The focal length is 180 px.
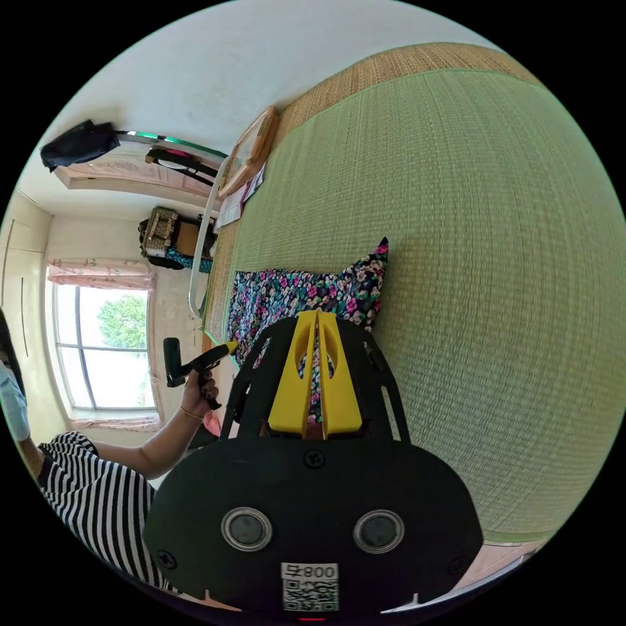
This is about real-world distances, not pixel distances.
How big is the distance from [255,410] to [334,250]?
0.20m

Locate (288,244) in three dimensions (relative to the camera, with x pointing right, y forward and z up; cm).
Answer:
(-4.5, 28.1, 11.9)

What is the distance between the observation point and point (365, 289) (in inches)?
6.71

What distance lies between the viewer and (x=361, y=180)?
184mm

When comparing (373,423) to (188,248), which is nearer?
(373,423)

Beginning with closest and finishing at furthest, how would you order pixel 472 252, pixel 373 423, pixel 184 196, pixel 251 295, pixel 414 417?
pixel 373 423 → pixel 472 252 → pixel 414 417 → pixel 251 295 → pixel 184 196

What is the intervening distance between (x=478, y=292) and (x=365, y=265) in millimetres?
105

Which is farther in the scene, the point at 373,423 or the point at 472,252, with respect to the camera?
the point at 472,252

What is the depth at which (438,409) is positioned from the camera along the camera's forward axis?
0.13 m

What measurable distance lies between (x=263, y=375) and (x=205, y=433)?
284.1 cm

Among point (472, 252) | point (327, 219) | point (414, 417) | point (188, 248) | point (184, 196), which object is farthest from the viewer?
point (188, 248)

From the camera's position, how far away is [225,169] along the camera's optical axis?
21.33 inches

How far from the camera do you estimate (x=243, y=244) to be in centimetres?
41.7

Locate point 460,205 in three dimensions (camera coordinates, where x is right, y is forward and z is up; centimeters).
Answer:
(12.5, 11.1, 9.8)

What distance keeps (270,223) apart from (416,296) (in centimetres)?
30.4

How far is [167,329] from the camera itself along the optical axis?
1728 millimetres

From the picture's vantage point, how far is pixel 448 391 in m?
0.12

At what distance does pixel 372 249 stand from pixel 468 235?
0.10m

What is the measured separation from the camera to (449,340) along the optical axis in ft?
0.41

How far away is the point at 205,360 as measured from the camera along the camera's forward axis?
0.33m

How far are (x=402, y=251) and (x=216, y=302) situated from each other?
551 millimetres

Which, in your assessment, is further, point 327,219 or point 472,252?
point 327,219

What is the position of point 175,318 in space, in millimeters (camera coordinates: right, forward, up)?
(-1635, 1773, 0)
